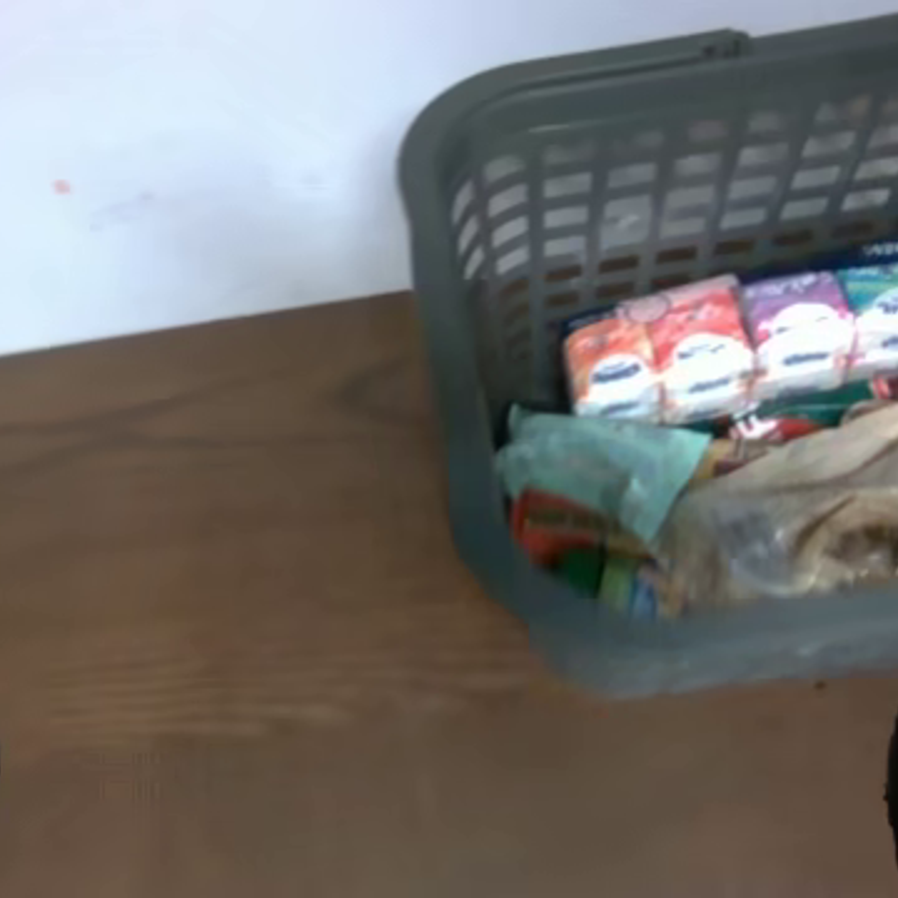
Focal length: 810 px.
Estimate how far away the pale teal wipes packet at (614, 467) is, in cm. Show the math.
Actual size: about 10.7 cm
Opposite edges: (511, 433), (679, 489)
Size in pixels = sqrt((679 - 511)^2 + (489 - 433)^2) = 177 px
Depth = focal length * actual size / size in pixels = 810 * 10.7 / 177 = 49.0 cm
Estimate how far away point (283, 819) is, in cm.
51.2
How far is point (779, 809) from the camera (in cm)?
47.8
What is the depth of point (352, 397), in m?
0.67
